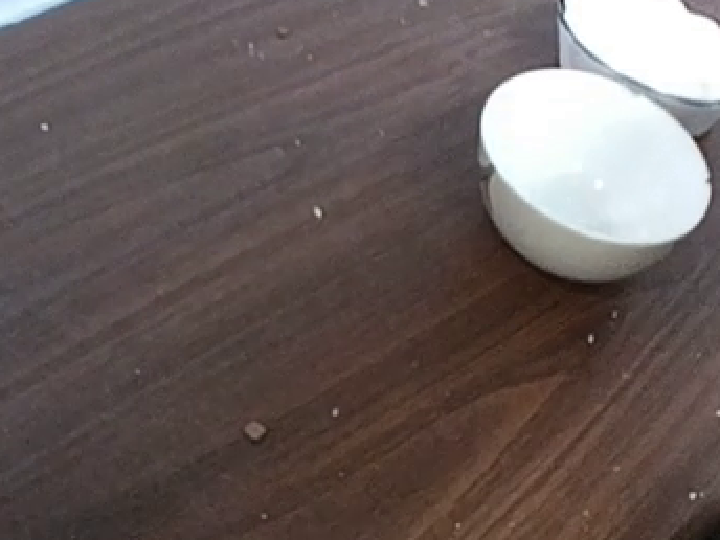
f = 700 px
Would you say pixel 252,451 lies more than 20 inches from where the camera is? No
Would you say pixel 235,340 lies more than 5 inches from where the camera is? Yes
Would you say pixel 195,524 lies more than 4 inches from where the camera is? Yes
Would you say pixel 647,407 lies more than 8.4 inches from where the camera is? Yes
